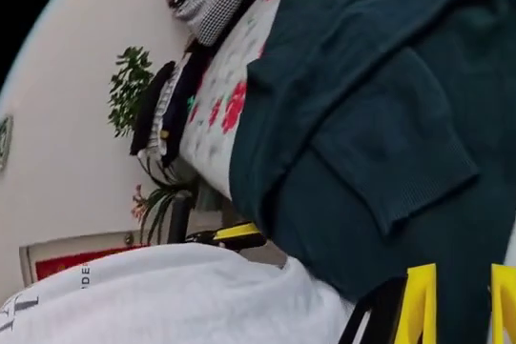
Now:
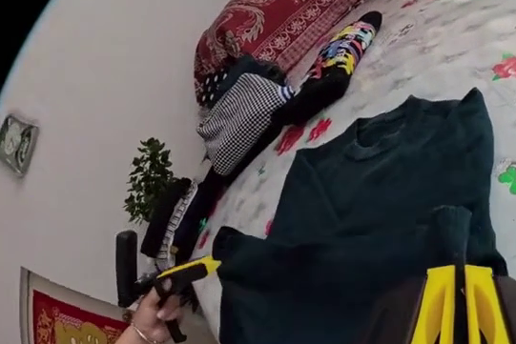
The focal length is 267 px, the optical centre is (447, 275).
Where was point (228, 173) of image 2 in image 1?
[213, 41]
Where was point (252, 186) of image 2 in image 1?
[241, 36]
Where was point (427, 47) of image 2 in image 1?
out of view
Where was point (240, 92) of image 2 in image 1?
out of view
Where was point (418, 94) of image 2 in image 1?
out of view
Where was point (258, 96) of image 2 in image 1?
out of view
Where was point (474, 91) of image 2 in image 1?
out of view
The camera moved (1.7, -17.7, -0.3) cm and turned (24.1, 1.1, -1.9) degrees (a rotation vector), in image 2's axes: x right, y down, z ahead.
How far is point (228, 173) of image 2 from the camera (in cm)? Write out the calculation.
In image 1: (213, 41)
Lens distortion: too large to triangulate
Depth by eye ≈ 69.0 cm
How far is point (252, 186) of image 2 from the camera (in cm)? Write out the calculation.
In image 1: (241, 36)
Lens distortion: too large to triangulate
Depth by eye ≈ 60.9 cm
